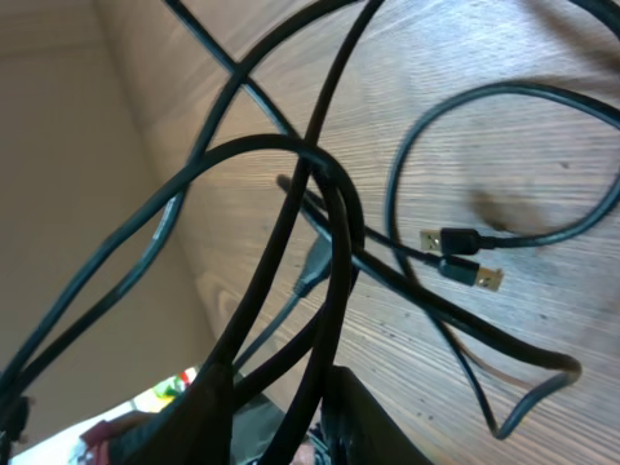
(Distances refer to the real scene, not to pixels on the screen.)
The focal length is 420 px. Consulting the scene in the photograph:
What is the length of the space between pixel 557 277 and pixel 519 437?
5.21 inches

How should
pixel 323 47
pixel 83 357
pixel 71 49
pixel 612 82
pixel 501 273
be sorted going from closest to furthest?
pixel 612 82
pixel 501 273
pixel 323 47
pixel 71 49
pixel 83 357

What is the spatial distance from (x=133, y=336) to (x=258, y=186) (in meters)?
0.526

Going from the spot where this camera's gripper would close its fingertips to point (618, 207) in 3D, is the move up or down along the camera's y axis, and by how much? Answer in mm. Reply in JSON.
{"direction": "up", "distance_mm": 45}

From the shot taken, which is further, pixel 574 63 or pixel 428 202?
pixel 428 202

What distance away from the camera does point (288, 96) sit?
0.349 m

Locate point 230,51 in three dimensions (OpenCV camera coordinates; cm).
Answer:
(-7.7, -17.5, 39.7)

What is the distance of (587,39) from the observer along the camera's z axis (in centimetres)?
17.3

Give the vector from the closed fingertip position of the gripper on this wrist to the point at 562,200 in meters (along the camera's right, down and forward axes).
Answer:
(0.126, -0.050, 0.111)

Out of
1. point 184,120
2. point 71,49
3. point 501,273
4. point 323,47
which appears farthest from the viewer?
point 71,49

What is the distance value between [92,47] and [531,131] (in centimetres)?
76.9

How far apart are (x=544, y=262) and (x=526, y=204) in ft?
0.106

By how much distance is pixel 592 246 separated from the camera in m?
0.203

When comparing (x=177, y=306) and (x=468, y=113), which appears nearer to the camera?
(x=468, y=113)

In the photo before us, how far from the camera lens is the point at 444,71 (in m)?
0.228

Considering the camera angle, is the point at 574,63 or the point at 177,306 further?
the point at 177,306

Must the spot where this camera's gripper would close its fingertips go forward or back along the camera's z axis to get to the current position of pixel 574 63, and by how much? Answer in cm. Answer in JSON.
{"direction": "forward", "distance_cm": 8.5}

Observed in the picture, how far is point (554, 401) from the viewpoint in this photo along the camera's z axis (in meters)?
0.254

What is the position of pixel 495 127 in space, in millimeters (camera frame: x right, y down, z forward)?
(93, -53, 218)

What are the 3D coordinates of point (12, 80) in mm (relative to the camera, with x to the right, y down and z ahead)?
(-497, -254, 661)

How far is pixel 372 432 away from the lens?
64mm

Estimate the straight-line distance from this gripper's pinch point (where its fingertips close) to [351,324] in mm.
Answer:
325

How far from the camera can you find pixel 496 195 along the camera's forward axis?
23.2 centimetres

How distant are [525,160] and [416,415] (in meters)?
0.262

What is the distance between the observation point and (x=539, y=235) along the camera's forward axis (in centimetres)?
22.1

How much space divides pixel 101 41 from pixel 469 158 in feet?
2.430

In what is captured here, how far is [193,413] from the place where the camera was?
2.62 inches
